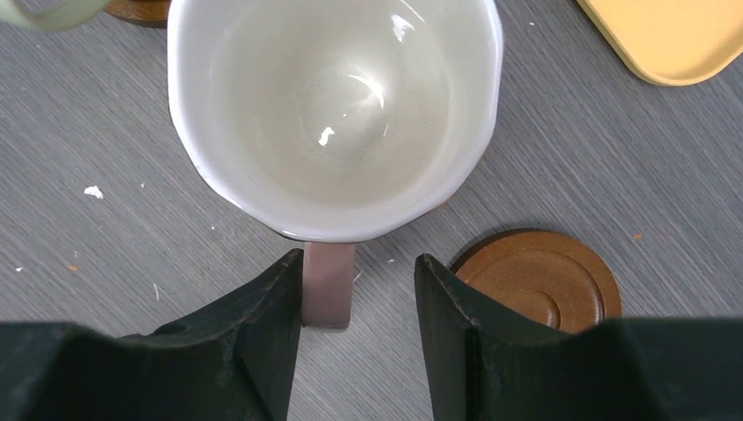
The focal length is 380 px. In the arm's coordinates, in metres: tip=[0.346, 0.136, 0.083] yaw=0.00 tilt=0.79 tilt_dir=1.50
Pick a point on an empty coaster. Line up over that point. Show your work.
Empty coaster: at (538, 276)
Going straight down, the gripper lands at: (353, 235)
Offset right in the image ~ 0.106 m
Offset up in the image ~ -0.024 m
Image right, in the arm's axes = (cos(yaw), sin(yaw)) = (cos(0.00), sin(0.00)) = (1.000, 0.000)
Image up, in the arm's axes = (-sin(yaw), cos(yaw)) = (0.000, 1.000)
Move = offset right * image right + offset up * image up = 0.106 * (1.000, 0.000) + (-0.024) * (0.000, 1.000) = (0.106, -0.024) m
Target = tip + move = (0.346, 0.136) + (0.106, -0.024) = (0.452, 0.112) m
Distance to move = sqrt(0.106**2 + (-0.024)**2) = 0.109 m
Already lined up (within 0.02 m)? 0.109 >= 0.02, so no
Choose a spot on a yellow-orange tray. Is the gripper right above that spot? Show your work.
Yellow-orange tray: at (684, 36)
Going straight down, the gripper lands at: (353, 235)
Offset right in the image ~ 0.182 m
Offset up in the image ~ 0.110 m
Image right, in the arm's axes = (cos(yaw), sin(yaw)) = (cos(0.00), sin(0.00)) = (1.000, 0.000)
Image up, in the arm's axes = (-sin(yaw), cos(yaw)) = (0.000, 1.000)
Move = offset right * image right + offset up * image up = 0.182 * (1.000, 0.000) + 0.110 * (0.000, 1.000) = (0.182, 0.110) m
Target = tip + move = (0.346, 0.136) + (0.182, 0.110) = (0.528, 0.246) m
Distance to move = sqrt(0.182**2 + 0.110**2) = 0.213 m
Lined up (within 0.02 m)? 0.213 >= 0.02, so no
